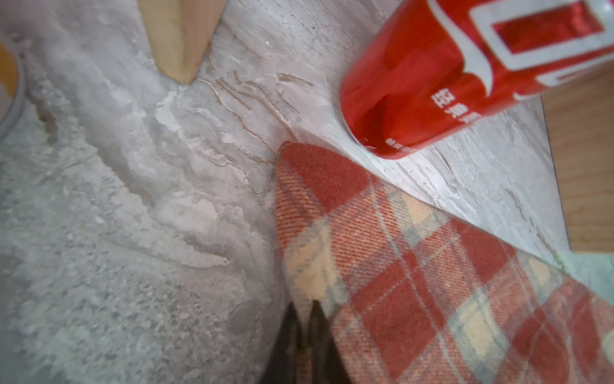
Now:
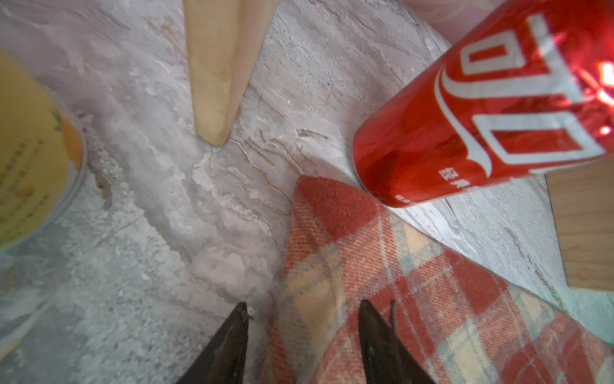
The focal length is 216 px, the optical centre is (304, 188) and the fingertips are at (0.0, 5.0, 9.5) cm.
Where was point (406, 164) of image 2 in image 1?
[398, 104]
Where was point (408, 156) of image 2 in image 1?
[400, 97]
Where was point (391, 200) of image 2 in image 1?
[382, 147]
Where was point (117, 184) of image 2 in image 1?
[64, 118]
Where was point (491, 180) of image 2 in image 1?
[492, 103]
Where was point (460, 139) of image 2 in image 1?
[456, 48]
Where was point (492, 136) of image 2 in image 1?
[493, 32]
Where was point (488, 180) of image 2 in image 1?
[488, 101]
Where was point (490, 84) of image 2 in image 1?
out of view
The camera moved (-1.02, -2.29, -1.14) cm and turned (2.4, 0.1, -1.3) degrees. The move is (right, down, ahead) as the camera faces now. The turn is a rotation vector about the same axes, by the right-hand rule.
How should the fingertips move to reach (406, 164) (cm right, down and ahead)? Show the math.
In image 1: (398, 104)
Lens distortion: small
Corrected for the turn = (398, 104) rotated by (-2.4, -0.1, 1.3) degrees = (398, 116)
Shift in y = 116 − 164 = -48 px
Pixels from centre = 116 − 188 = -72 px
Depth = (focal length × move down − pixels from centre × move ahead) / shift = (216 × (-2.29) − (-72) × (-1.14)) / (-48) = (-494.64 − 82.08) / (-48) = -576.72 / (-48) = 12.0 cm
Right of the camera = (x − centre x) × depth / focal length = (406 − 304) × 12.0 / 216 = 5.7 cm
Down from the camera = (y − centre y) × depth / focal length = (164 − 188) × 12.0 / 216 = -1.3 cm
From the fingertips = (right, down, depth) − fingertips = (5.7, -1.3, 12.0) − (0.0, 5.0, 9.5) = (5.7, -6.3, 2.5) cm
Between the fingers? no
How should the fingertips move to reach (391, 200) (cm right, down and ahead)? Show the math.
In image 1: (382, 147)
Lens distortion: small, but non-square pixels can throw off triangulation
Estimated depth ≈ 13.8 cm
Right of the camera = (x − centre x) × depth / focal length = (391 − 304) × 13.8 / 216 = 5.6 cm
Down from the camera = (y − centre y) × depth / focal length = (200 − 188) × 13.8 / 216 = 0.8 cm
From the fingertips = (right, down, depth) − fingertips = (5.6, 0.8, 13.8) − (0.0, 5.0, 9.5) = (5.6, -4.2, 4.3) cm
Between the fingers? no
